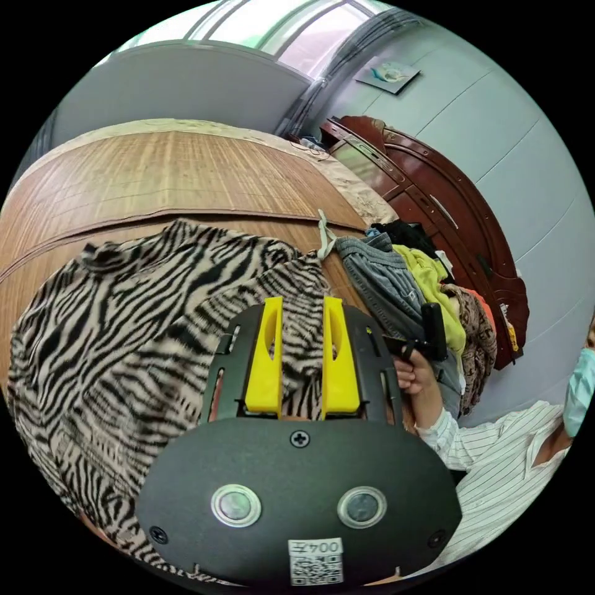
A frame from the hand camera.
**What distance separates point (195, 393) from the camera?**
Approximately 18.3 cm.

**What distance separates point (388, 299) from the camera?**
Approximately 42.7 cm.

**What distance separates point (253, 388) from the camera?**
Approximately 6.7 cm.

**What distance separates point (306, 168) from the camera?**
Approximately 82.2 cm.

**What distance separates point (406, 365) from the camera?**
Approximately 28.4 cm.

